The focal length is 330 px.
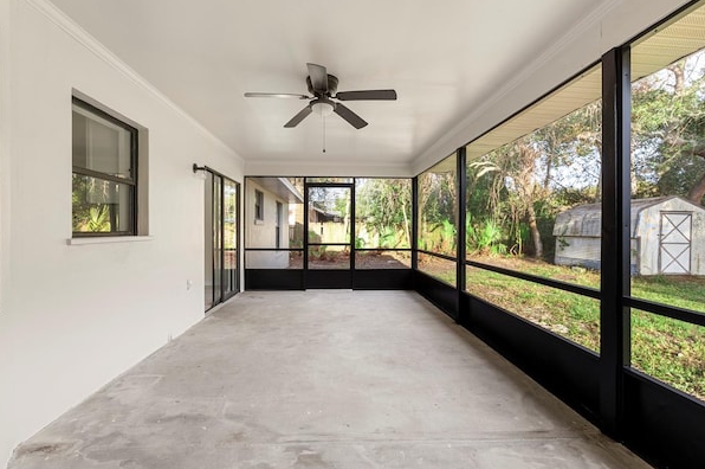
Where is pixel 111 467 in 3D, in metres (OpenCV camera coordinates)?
(-1.30, 1.25, 1.80)

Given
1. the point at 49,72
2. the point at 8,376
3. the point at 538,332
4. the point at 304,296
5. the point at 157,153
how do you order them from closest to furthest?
the point at 8,376, the point at 49,72, the point at 538,332, the point at 157,153, the point at 304,296

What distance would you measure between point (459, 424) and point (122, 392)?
2543 mm

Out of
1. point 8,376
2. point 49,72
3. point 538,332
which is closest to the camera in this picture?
point 8,376

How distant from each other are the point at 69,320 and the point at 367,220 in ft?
18.1

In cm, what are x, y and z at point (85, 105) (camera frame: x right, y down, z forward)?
(-211, -102, 268)

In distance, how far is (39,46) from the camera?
7.06 ft

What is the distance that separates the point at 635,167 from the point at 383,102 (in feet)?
7.81

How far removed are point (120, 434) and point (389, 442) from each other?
168 cm

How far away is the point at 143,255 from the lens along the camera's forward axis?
10.9 feet

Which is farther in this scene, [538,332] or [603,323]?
[538,332]

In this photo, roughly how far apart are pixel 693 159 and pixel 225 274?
19.6ft

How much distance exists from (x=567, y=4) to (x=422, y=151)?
3.96 meters

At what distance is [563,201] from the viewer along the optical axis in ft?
10.7

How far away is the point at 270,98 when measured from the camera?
3595 mm

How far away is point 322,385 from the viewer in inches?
108

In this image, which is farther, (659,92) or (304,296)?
(304,296)

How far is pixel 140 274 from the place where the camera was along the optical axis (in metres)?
3.24

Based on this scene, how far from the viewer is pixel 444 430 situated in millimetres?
2120

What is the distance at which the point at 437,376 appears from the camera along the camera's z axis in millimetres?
2929

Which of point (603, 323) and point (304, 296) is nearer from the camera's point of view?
point (603, 323)

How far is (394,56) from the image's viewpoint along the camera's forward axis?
2.72 m

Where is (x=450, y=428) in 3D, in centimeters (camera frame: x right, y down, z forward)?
(63, 125, 215)
